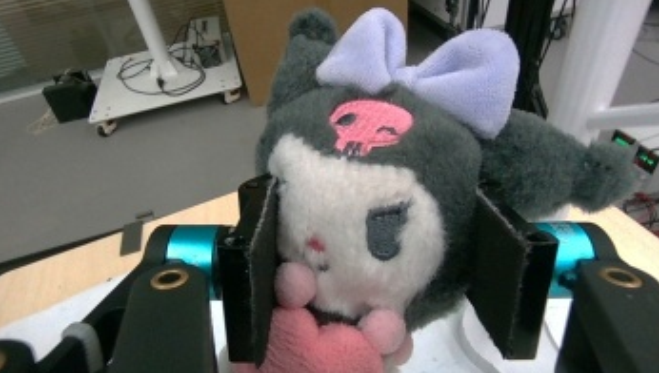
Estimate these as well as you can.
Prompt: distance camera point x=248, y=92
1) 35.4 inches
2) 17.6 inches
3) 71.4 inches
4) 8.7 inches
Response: 3

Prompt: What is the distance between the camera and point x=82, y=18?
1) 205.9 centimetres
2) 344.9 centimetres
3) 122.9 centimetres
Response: 1

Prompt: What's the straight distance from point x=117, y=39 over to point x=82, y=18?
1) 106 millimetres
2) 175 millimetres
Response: 2

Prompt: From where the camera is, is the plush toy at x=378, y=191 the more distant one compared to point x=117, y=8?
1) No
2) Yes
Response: 1

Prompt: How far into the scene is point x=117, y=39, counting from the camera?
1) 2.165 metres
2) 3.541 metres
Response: 1

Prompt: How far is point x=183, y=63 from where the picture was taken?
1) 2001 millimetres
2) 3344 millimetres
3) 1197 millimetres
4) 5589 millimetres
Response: 1

